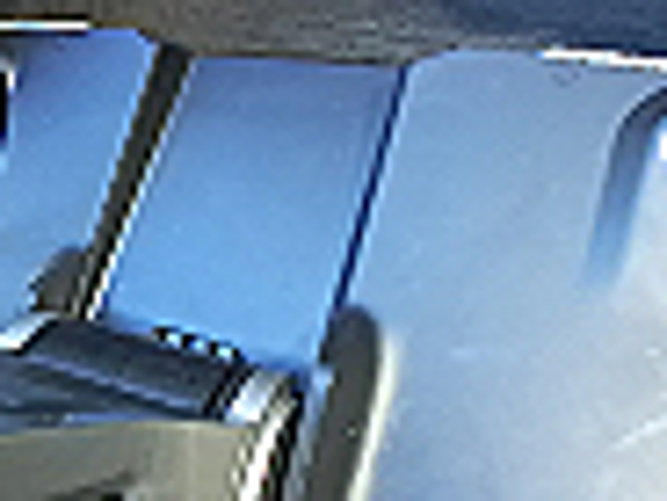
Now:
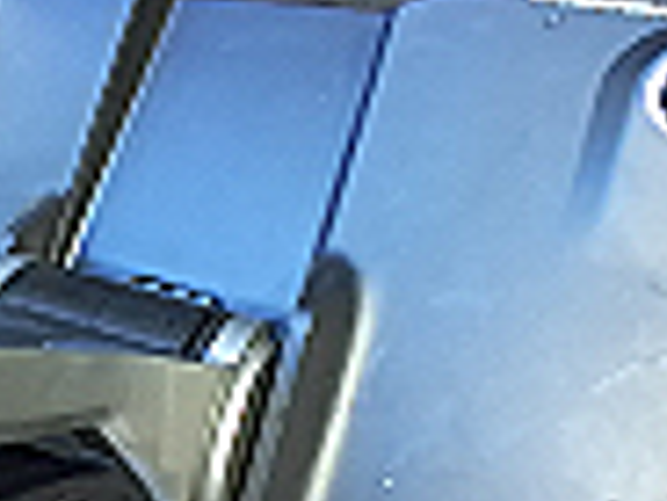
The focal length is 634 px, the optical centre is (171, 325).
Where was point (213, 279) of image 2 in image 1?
[234, 330]
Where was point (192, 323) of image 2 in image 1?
[213, 380]
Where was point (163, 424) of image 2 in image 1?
[185, 489]
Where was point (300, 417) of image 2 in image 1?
[322, 475]
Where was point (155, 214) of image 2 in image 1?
[176, 266]
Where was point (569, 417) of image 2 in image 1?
[598, 471]
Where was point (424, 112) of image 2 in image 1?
[439, 167]
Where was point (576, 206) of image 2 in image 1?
[596, 259]
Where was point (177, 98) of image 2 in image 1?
[196, 153]
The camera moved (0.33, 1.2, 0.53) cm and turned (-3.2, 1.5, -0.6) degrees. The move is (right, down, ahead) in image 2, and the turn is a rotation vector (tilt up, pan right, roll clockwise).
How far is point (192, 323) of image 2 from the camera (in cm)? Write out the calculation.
Match in image 1: (213, 380)
Lens distortion: small
With the camera's turn undone = (213, 380) rotated by (3.2, -1.5, 0.6) degrees = (196, 345)
Parallax in y = 345 - 323 = 22 px
Pixels from centre = 345 - 325 = 20 px
Depth = (focal length * move down - pixels from centre * move ahead) / parallax = (634 * 1.2 - 20 * 0.53) / 22 = (760.8 - 10.6) / 22 = 750.2 / 22 = 34.1 cm
